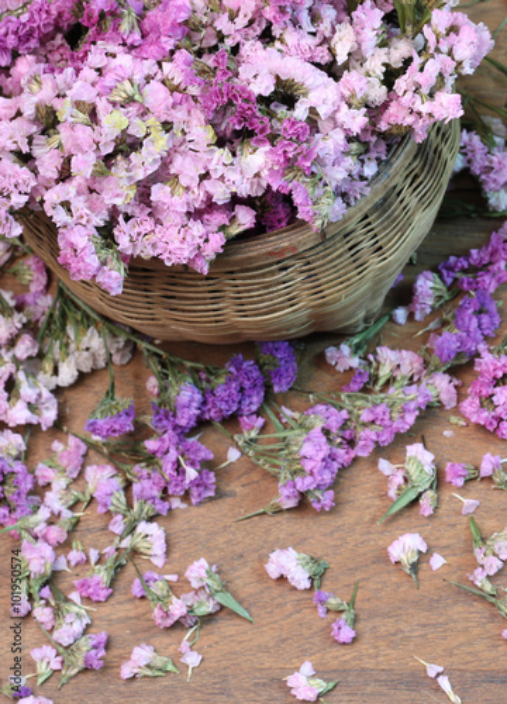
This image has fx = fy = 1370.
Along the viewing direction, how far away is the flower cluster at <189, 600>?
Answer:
0.628 m.
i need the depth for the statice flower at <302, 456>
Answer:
0.633 m.
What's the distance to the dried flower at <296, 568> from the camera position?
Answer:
0.624 m.
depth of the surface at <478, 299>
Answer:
0.657 m.
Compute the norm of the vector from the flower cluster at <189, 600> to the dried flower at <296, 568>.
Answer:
0.052 m.
